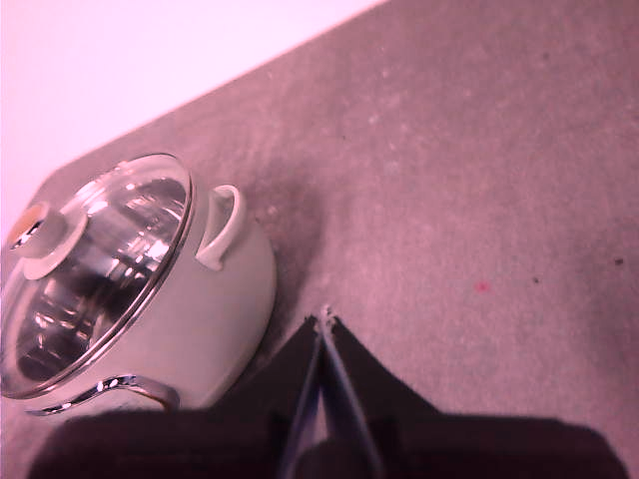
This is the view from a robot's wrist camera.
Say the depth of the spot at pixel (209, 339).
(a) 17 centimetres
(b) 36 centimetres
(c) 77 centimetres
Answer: b
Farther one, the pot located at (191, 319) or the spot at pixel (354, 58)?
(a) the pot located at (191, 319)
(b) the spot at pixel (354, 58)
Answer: b
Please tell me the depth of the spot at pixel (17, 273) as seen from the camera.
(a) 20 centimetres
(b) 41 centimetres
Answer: b
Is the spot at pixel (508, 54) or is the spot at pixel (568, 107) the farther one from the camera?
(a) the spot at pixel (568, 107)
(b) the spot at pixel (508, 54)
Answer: b
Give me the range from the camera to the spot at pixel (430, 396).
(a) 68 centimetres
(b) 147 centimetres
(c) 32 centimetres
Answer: c
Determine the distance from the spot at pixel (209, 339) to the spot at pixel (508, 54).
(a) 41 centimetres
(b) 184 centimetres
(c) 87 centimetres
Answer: a
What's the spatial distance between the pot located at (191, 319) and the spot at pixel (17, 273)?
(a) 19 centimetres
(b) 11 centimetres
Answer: a
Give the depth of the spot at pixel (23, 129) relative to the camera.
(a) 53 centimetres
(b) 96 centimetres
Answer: b
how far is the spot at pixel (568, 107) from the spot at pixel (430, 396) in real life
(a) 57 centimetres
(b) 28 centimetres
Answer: b
